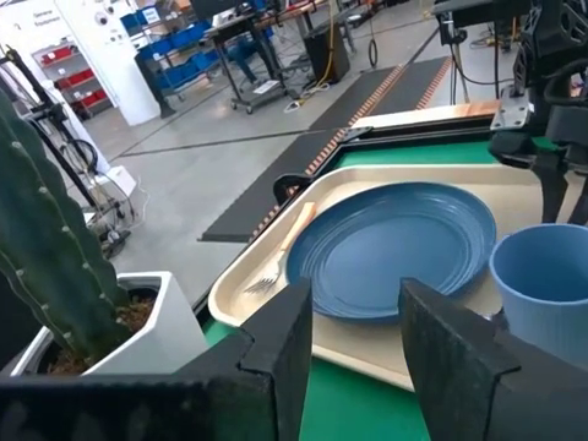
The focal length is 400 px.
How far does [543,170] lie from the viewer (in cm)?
39.6

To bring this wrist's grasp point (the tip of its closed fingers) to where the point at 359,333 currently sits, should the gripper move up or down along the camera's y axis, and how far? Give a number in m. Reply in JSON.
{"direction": "down", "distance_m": 0.100}

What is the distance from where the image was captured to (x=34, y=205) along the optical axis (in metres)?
0.297

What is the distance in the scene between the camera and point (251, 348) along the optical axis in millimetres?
66

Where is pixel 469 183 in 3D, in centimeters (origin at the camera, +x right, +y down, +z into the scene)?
(27.0, -5.7, 59.1)

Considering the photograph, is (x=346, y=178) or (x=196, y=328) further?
(x=346, y=178)

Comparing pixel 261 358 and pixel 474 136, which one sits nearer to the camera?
pixel 261 358

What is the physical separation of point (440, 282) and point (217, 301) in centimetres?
29.0

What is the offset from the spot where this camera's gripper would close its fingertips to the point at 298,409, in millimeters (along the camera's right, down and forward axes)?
(-16, 19, -26)

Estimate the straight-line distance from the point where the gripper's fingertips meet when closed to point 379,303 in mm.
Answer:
356

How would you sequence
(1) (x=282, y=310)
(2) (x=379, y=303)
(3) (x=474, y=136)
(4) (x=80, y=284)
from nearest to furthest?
(1) (x=282, y=310) → (4) (x=80, y=284) → (2) (x=379, y=303) → (3) (x=474, y=136)

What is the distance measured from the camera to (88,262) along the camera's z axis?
33.0 cm

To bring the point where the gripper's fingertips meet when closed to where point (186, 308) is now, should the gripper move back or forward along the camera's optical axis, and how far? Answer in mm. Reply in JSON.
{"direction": "forward", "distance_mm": 278}

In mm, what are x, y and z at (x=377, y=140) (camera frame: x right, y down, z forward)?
(181, -173, 846)

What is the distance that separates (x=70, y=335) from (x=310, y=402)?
0.711 feet

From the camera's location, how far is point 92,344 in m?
0.337

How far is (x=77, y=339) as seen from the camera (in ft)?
1.082

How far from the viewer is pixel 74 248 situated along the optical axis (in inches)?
12.56

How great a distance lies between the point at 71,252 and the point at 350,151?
0.671 m

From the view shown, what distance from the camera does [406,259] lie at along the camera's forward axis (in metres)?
0.494

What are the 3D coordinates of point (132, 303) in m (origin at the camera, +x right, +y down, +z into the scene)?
(-0.149, 0.077, 0.377)

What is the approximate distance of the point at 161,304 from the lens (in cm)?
34.5

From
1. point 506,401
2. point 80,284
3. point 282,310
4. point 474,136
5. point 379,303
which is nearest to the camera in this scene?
point 506,401

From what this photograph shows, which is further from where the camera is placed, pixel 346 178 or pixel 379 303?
pixel 346 178

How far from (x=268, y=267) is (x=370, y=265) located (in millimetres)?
167

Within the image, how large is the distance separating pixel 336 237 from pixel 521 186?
0.270m

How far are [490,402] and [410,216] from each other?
20.49 inches
